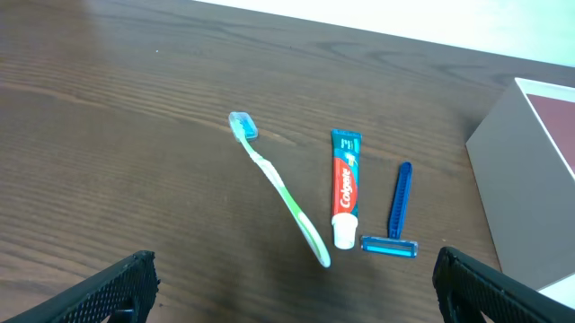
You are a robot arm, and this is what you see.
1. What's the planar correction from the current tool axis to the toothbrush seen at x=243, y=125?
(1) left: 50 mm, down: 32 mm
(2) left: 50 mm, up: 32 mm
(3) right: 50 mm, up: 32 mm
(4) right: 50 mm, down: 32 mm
1
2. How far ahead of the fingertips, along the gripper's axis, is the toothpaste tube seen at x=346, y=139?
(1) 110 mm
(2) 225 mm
2
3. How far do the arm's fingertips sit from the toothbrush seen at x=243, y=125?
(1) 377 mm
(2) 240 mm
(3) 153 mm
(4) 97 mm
2
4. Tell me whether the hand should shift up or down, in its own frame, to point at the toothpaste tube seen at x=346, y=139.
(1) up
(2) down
2
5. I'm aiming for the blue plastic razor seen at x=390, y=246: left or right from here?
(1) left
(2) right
2
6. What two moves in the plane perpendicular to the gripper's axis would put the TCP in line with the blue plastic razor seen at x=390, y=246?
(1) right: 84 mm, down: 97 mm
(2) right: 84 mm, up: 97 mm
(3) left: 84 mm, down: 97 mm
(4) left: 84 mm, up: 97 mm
1
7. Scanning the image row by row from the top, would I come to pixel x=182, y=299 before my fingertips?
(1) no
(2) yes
1
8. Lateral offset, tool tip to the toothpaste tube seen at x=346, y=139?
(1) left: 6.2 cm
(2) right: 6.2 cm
2
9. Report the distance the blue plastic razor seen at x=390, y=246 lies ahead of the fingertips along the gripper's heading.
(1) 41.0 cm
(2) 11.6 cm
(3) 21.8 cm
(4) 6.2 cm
2
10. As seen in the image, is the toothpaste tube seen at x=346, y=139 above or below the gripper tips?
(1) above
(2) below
1
